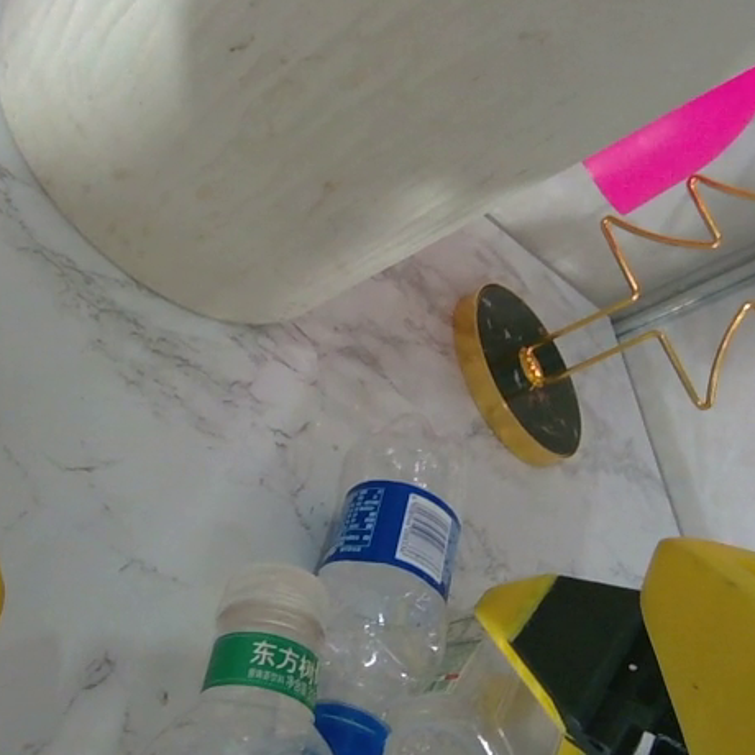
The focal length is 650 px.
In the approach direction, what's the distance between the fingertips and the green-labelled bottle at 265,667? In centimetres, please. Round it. approx. 7 cm
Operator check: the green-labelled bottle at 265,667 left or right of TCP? left
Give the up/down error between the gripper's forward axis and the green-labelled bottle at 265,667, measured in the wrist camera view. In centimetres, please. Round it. down by 12 cm
